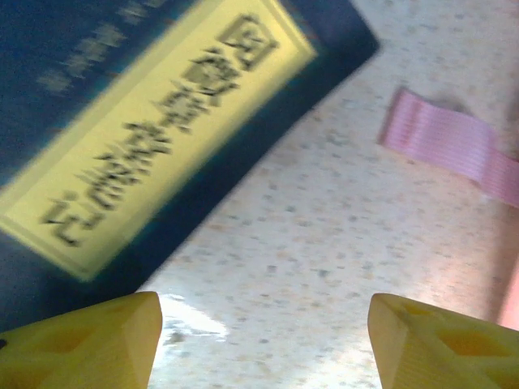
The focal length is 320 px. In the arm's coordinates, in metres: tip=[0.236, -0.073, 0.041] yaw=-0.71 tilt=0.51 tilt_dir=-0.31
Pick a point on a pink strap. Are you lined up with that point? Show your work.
Pink strap: pixel (455, 146)
Going straight down, the gripper lands at: (224, 262)
Offset right in the image ≈ 0.110 m
Offset up in the image ≈ 0.039 m
Image right, in the arm's axes = (cos(yaw), sin(yaw)) = (cos(-0.71), sin(-0.71)) = (0.758, -0.652)
Image up, in the arm's axes = (-sin(yaw), cos(yaw)) = (0.652, 0.758)
Move = offset right · image right + offset up · image up = 0.110 · (0.758, -0.652) + 0.039 · (0.652, 0.758) = (0.109, -0.042) m
Target = tip + move = (0.236, -0.073) + (0.109, -0.042) = (0.345, -0.115) m
Length of the move = √(0.109² + (-0.042)²) = 0.117 m
Lined up (within 0.02 m)? 0.117 ≥ 0.02, so no
